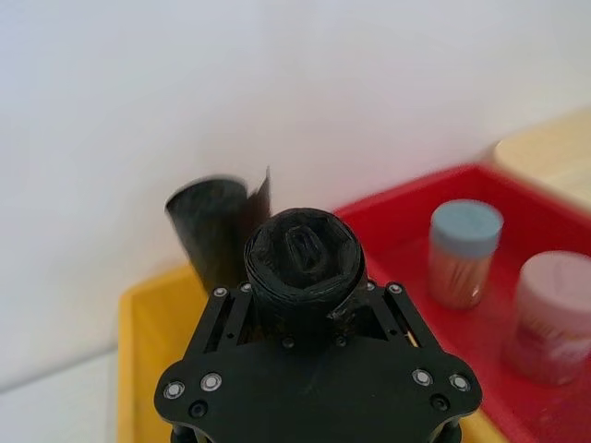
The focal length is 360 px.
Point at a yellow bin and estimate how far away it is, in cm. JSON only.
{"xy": [161, 309], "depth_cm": 33.1}
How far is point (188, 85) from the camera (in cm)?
28.8
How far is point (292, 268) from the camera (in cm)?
12.9
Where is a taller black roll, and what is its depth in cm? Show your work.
Position in the image: (305, 262)
Edges: (253, 288), (364, 259)
Size in the image = √((364 - 253)² + (288 - 259)²) = 115 px
True size ≈ 4.2 cm
Distance = focal length · true size / size in the image = 360 · 4.2 / 115 = 13.1 cm
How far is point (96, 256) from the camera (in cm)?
33.4
